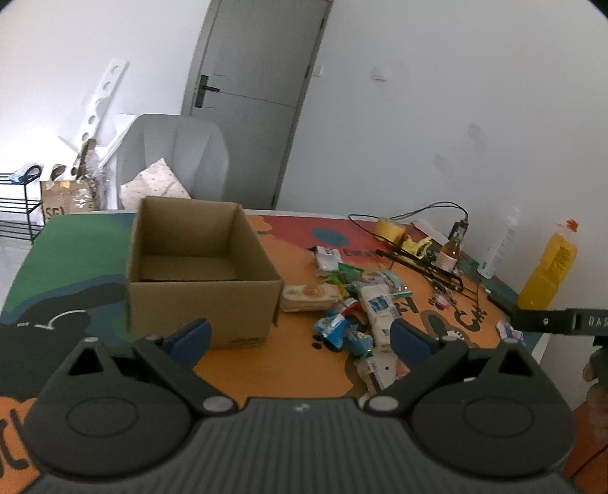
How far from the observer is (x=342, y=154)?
5.176 ft

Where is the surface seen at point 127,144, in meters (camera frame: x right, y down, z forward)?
(-0.673, -0.426, 0.886)

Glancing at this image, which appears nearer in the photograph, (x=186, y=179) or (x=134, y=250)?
(x=134, y=250)

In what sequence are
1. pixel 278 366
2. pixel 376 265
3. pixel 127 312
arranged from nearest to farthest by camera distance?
pixel 127 312 → pixel 278 366 → pixel 376 265

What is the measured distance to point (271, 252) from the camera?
538 mm

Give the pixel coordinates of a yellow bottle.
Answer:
(548, 274)

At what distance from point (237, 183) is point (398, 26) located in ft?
5.26

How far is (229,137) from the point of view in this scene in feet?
6.23

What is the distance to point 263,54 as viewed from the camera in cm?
164.2

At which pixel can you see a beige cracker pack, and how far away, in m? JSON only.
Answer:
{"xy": [310, 298], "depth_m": 0.387}

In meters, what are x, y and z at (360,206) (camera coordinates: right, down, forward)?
(0.313, -0.250, 1.461)

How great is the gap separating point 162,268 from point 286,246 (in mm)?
261

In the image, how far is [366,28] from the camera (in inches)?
50.54

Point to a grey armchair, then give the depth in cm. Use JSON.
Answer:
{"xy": [175, 160], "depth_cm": 105.5}

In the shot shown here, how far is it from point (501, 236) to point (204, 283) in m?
0.81

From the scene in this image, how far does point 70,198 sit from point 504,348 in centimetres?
194.6

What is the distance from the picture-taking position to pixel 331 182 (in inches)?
66.09

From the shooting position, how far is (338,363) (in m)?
0.34

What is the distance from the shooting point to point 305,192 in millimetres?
1945

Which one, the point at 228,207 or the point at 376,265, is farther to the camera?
the point at 376,265
